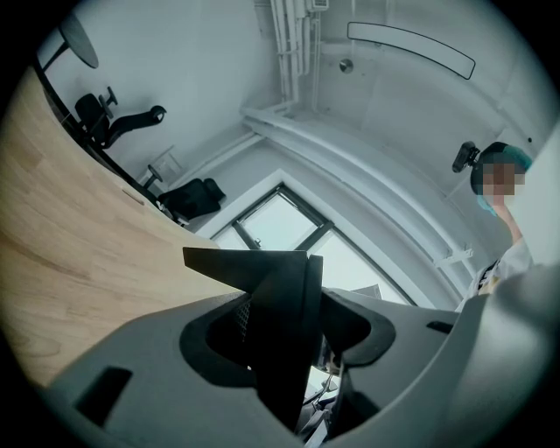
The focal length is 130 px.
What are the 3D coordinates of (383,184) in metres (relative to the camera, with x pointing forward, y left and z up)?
(1.039, -0.929, 0.375)

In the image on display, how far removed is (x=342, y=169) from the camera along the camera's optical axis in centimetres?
119.5

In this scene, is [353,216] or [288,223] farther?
[288,223]

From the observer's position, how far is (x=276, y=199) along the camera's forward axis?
191.0 cm

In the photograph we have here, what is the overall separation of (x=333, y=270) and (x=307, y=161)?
139.6 centimetres

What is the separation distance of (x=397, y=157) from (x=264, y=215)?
7.068ft

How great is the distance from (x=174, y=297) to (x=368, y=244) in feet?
5.122

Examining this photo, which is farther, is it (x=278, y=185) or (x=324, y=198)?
(x=278, y=185)

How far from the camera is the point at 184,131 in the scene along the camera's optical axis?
137.7cm

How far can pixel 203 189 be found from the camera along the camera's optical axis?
145.4 centimetres

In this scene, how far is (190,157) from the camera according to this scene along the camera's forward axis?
1682 millimetres

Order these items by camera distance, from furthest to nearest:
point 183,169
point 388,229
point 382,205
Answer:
point 183,169 → point 388,229 → point 382,205

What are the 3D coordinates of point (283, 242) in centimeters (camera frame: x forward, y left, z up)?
(163.9, 0.1, -23.2)

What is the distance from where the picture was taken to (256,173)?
1743mm

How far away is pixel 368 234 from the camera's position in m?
1.226

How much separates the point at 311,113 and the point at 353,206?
207.7 cm

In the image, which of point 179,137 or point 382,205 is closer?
point 382,205

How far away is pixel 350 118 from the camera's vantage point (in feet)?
5.756

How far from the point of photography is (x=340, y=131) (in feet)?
5.837

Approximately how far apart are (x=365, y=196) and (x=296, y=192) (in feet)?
3.084

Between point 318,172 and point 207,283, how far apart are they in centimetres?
162.5

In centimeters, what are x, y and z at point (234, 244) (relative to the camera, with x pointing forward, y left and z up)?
(166.5, 64.4, -26.7)

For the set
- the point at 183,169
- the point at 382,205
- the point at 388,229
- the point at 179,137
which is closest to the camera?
the point at 382,205
